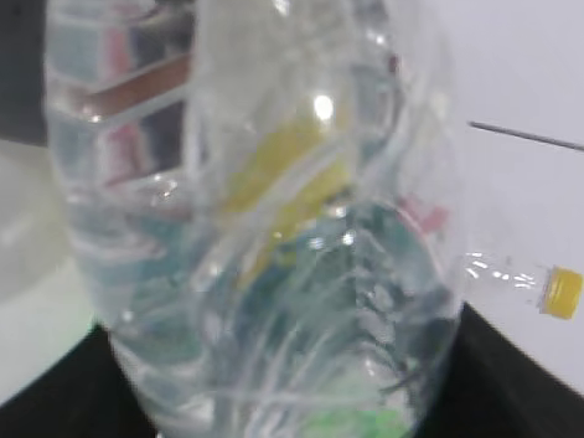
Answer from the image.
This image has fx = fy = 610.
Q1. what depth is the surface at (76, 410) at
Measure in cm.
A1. 7.8 cm

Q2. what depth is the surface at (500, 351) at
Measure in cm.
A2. 9.3 cm

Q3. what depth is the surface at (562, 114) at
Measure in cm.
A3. 48.9 cm

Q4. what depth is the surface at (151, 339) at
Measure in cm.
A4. 9.9 cm

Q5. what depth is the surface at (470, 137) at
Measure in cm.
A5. 51.2 cm

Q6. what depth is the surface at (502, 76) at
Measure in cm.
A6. 50.2 cm

